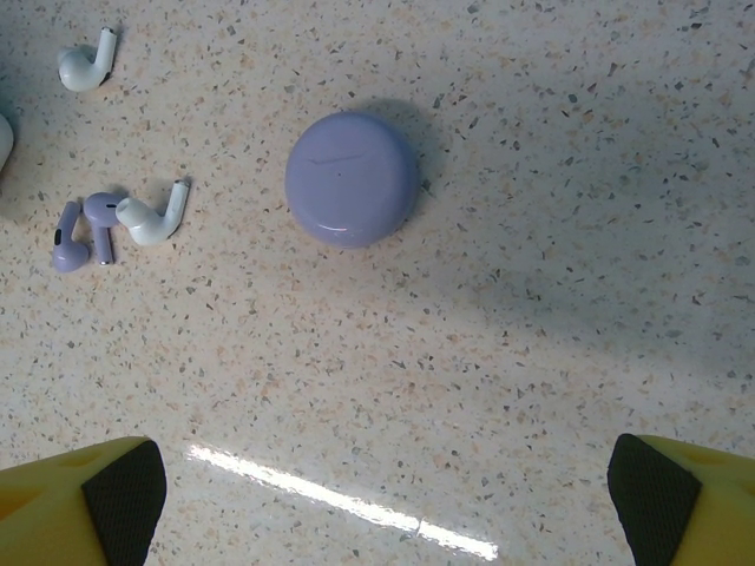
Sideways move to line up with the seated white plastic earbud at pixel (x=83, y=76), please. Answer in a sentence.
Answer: Measured sideways from the fingers, the position of the seated white plastic earbud at pixel (x=83, y=76) is 136 mm left.
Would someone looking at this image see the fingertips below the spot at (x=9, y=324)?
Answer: Yes.
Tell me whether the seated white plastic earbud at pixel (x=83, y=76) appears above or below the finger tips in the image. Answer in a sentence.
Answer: The seated white plastic earbud at pixel (x=83, y=76) appears above the finger tips in the image.
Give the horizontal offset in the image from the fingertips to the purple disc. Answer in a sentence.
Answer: The side-to-side move that centers the gripper on the purple disc is 11 mm left.
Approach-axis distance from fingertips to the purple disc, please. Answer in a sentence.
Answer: The forward distance from the fingertips along the approach axis to the purple disc is 92 mm.
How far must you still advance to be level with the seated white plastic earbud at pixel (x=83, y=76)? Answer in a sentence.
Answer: Along the tool axis, the seated white plastic earbud at pixel (x=83, y=76) sits beyond the tool tip by 159 mm.
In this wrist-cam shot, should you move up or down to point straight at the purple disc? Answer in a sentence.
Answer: In the wrist camera image, pointing straight at the purple disc requires the gripper to move up.
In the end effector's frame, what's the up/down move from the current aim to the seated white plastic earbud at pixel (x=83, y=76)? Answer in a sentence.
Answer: Looking through the wrist camera, the vertical separation between the gripper's forward line and the seated white plastic earbud at pixel (x=83, y=76) is 67 mm up.
